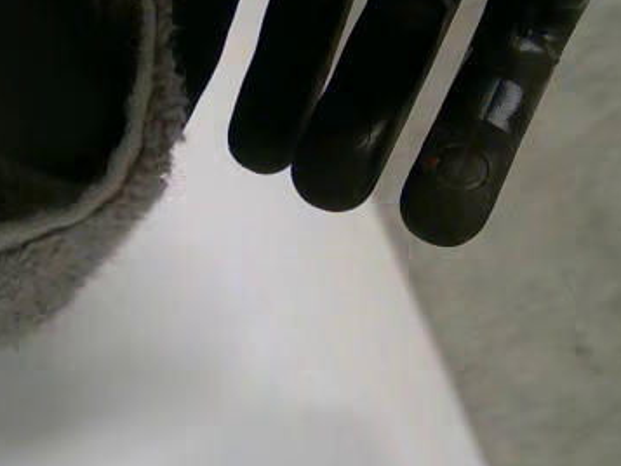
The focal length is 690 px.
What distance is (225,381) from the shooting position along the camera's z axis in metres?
0.302

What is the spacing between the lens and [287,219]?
0.433 meters

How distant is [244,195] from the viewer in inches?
15.50

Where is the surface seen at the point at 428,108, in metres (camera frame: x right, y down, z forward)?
(0.098, -0.105, 0.592)

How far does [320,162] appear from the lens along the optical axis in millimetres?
126

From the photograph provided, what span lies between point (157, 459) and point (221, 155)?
192 mm

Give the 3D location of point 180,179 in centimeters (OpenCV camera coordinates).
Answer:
(-6.5, -2.6, 33.7)

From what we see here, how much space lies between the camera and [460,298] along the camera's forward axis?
596 mm

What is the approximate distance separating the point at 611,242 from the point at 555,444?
16.5cm

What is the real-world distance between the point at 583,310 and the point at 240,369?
34.2 cm

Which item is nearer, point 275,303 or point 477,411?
point 275,303

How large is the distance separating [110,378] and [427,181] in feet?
0.535

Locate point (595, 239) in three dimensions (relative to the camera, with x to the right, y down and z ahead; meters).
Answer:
(0.218, 0.004, 0.553)

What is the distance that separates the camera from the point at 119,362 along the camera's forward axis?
24.8 cm

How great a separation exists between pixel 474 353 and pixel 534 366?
4.8cm

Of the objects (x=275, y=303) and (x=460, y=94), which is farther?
(x=275, y=303)

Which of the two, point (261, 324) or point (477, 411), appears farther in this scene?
point (477, 411)

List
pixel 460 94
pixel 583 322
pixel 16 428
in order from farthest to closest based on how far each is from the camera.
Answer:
pixel 583 322 > pixel 16 428 > pixel 460 94

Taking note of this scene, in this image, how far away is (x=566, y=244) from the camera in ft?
1.843

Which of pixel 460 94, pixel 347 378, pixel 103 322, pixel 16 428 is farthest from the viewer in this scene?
pixel 347 378

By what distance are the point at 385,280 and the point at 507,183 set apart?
130mm

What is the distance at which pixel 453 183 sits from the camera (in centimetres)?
11.9

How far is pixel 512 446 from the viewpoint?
580 millimetres
